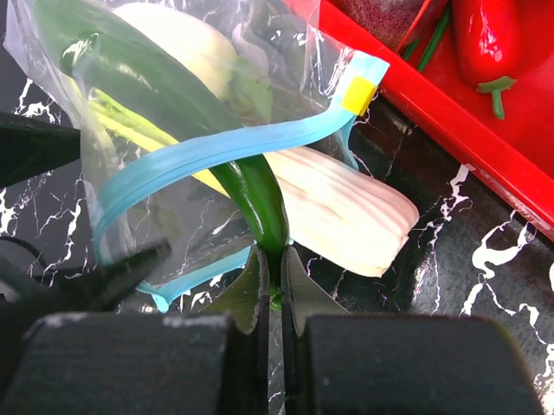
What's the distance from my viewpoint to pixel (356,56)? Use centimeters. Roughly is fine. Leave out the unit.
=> 14
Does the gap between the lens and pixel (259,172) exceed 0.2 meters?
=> No
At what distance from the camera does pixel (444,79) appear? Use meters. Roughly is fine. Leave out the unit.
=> 0.22
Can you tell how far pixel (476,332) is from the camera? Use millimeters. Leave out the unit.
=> 33
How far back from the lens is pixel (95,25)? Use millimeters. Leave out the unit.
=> 131
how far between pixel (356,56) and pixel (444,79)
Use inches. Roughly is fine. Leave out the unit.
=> 4
